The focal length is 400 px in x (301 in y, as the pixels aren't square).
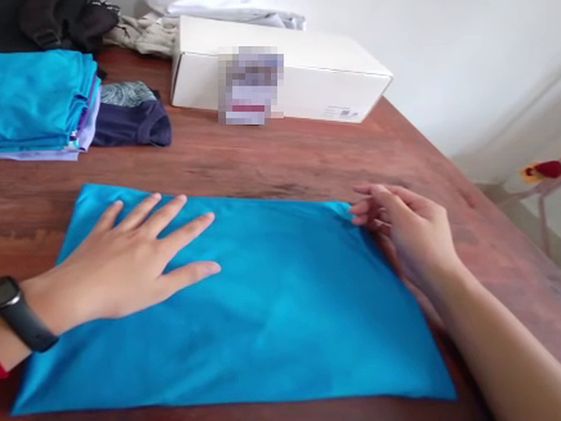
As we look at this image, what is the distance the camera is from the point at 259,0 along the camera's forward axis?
0.803 metres

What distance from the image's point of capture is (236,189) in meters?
0.493

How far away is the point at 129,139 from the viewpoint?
1.581 ft

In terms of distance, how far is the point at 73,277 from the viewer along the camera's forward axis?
304 mm

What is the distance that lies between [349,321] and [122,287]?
0.658 ft

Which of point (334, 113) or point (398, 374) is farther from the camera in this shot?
point (334, 113)

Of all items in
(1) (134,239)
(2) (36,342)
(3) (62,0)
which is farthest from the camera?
(3) (62,0)

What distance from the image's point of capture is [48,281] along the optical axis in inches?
11.57

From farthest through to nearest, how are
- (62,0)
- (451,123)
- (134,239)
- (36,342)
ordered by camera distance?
1. (451,123)
2. (62,0)
3. (134,239)
4. (36,342)

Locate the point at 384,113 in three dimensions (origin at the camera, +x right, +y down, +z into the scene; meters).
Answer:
(0.198, -0.245, 0.764)

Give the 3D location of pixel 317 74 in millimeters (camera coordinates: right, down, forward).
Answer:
(62, -282, 598)

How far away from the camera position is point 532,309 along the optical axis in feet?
1.688

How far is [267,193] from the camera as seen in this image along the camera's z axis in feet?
1.662

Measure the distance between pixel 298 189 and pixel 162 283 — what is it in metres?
0.245

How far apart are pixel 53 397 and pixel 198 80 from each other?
19.07 inches

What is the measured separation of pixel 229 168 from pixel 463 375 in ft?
1.107

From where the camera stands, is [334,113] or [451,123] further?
[451,123]

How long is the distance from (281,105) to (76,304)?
1.478 feet

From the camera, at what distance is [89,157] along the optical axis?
0.465 meters

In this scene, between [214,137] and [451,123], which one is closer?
[214,137]

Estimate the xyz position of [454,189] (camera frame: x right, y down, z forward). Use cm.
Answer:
(24.4, -4.9, 62.9)

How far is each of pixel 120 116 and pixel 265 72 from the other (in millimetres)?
235

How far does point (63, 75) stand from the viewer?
46.1 centimetres
